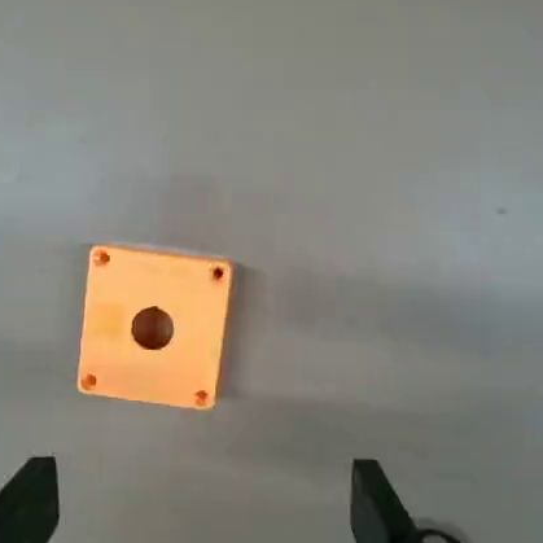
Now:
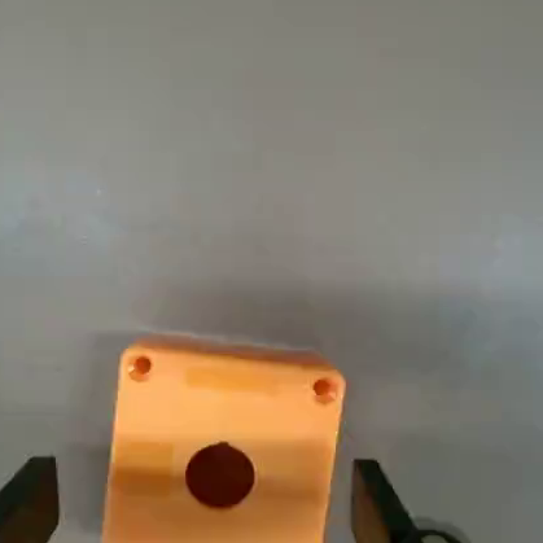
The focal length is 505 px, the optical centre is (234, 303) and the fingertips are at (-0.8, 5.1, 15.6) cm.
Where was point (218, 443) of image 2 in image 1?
[151, 307]
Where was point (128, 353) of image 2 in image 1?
[94, 248]
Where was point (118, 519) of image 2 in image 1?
[88, 354]
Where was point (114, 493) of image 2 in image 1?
[85, 339]
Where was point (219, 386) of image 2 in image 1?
[152, 271]
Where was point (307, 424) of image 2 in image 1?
[208, 294]
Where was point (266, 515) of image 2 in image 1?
[181, 352]
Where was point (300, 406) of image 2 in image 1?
[203, 283]
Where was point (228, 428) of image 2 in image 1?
[158, 297]
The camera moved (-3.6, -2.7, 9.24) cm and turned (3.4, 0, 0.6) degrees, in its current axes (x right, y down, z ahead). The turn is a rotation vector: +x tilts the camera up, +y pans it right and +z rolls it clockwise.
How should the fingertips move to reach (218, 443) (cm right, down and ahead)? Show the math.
Match in image 1: (151, 307)
Lens distortion: small
Corrected for the turn = (151, 307) rotated by (-3.4, 0, -0.6) degrees = (151, 338)
Disparity in y = 338 − 443 = -105 px
Pixels from centre = 338 − 303 = 35 px
Depth = (focal length × move down − pixels from centre × move ahead) / disparity = (505 × (-2.7) − 35 × 9.24) / (-105) = (-1363.5 − 323.4) / (-105) = -1686.9 / (-105) = 16.1 cm
Right of the camera = (x − centre x) × depth / focal length = (218 − 234) × 16.1 / 505 = -0.5 cm
Down from the camera = (y − centre y) × depth / focal length = (443 − 303) × 16.1 / 505 = 4.5 cm
From the fingertips = (right, down, depth) − fingertips = (-0.5, 4.5, 16.1) − (-0.8, 5.1, 15.6) = (0.3, -0.6, 0.5) cm
Between the fingers? yes
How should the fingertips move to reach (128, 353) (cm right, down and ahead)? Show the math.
Match in image 1: (94, 248)
Lens distortion: small
Corrected for the turn = (94, 248) rotated by (-3.4, 0, -0.6) degrees = (94, 280)
Disparity in y = 280 − 353 = -73 px
Pixels from centre = 280 − 303 = -23 px
Depth = (focal length × move down − pixels from centre × move ahead) / disparity = (505 × (-2.7) − (-23) × 9.24) / (-73) = (-1363.5 − (-212.52)) / (-73) = -1150.98 / (-73) = 15.8 cm
Right of the camera = (x − centre x) × depth / focal length = (128 − 234) × 15.8 / 505 = -3.3 cm
Down from the camera = (y − centre y) × depth / focal length = (353 − 303) × 15.8 / 505 = 1.6 cm
From the fingertips = (right, down, depth) − fingertips = (-3.3, 1.6, 15.8) − (-0.8, 5.1, 15.6) = (-2.5, -3.5, 0.2) cm
Between the fingers? no
